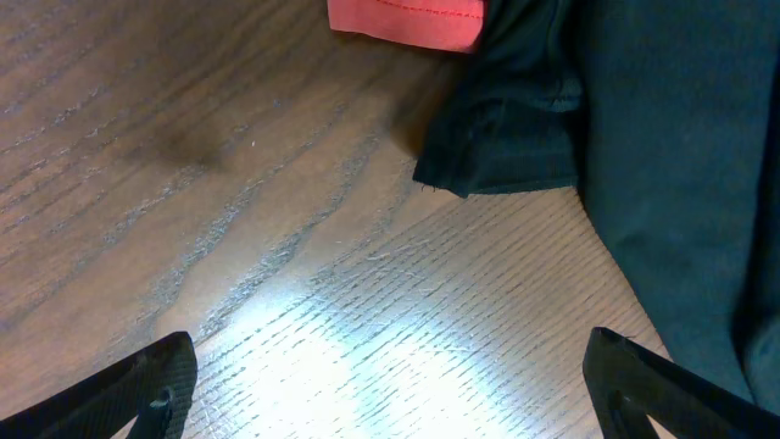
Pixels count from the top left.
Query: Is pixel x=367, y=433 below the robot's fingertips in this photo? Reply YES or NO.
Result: YES.
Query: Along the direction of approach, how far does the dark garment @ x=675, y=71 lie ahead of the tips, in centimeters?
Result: 8.4cm.
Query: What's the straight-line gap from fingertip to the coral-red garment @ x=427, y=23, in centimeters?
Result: 11.4cm.
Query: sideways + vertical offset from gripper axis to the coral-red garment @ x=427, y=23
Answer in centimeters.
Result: 1.4cm right; 7.6cm up.
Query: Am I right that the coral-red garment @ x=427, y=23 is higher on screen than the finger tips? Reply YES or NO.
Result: YES.
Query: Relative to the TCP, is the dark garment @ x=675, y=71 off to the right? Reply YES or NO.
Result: YES.
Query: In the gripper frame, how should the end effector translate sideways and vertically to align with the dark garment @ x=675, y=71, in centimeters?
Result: 10.7cm right; 6.0cm up.
